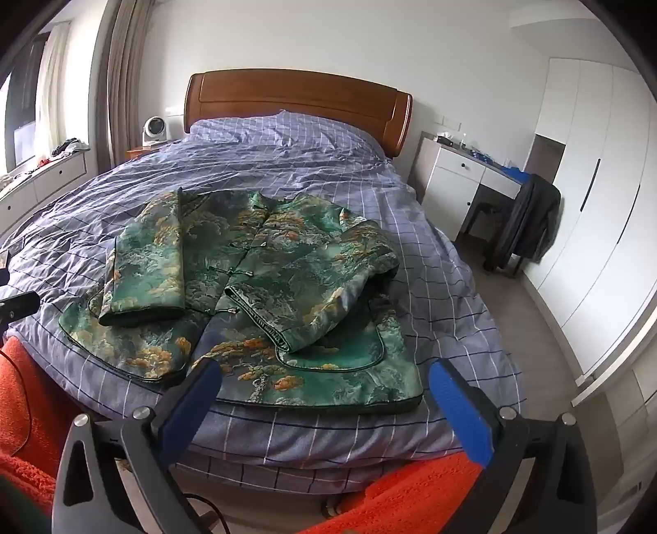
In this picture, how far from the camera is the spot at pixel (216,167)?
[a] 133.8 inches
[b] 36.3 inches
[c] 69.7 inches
[b]
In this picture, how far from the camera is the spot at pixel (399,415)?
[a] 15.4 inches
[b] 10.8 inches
[b]
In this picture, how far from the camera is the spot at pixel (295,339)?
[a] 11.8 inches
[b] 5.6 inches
[a]
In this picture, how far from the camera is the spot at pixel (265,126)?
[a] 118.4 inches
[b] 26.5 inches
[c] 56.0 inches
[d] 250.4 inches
[c]
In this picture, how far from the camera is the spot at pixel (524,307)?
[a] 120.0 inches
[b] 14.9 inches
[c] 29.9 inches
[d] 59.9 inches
[d]
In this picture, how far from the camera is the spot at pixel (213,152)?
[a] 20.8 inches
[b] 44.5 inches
[b]
